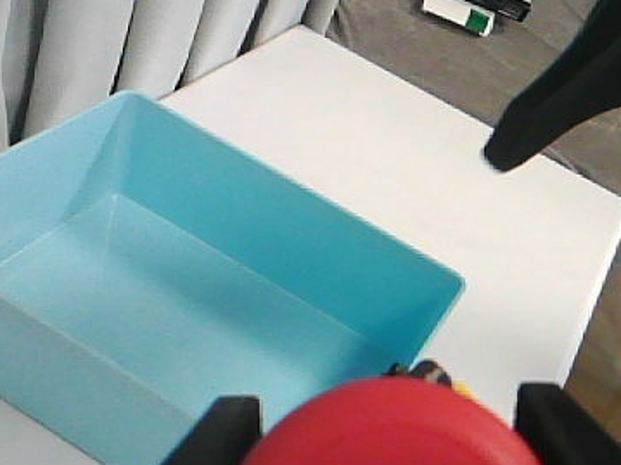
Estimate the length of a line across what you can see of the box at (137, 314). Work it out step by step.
True size ≈ 24.9 cm
Edges: (67, 438), (233, 148)
Size in pixels = √((233 − 67)² + (438 − 148)²) = 334 px
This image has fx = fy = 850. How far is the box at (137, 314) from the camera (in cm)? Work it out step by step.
Depth = focal length × true size / size in pixels = 850 × 24.9 / 334 = 63.4 cm
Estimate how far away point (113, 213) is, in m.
0.70
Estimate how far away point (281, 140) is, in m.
0.87
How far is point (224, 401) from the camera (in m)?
0.11
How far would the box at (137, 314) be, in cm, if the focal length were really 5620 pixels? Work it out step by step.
Depth = focal length × true size / size in pixels = 5620 × 24.9 / 334 = 419.0 cm
